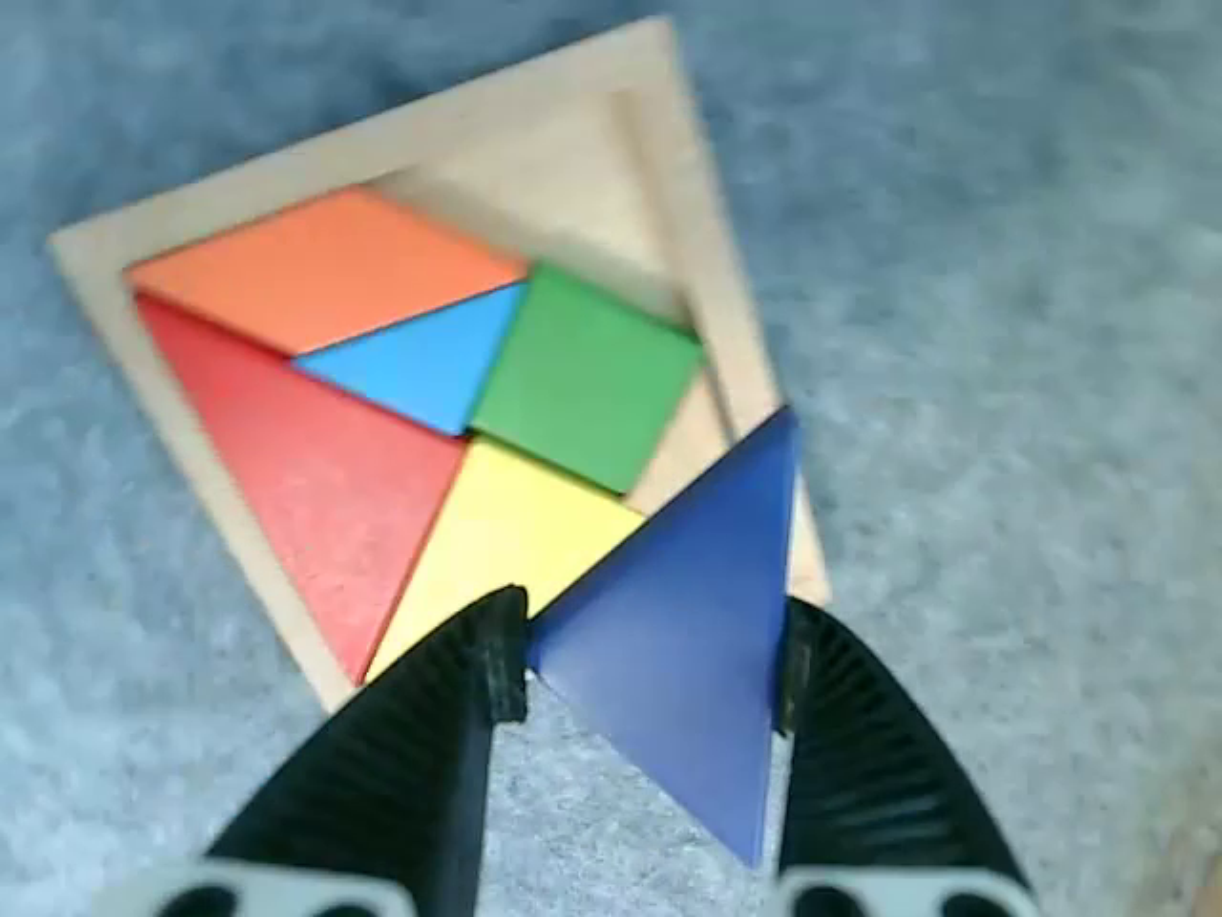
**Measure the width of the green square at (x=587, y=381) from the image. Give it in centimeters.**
3.5 centimeters.

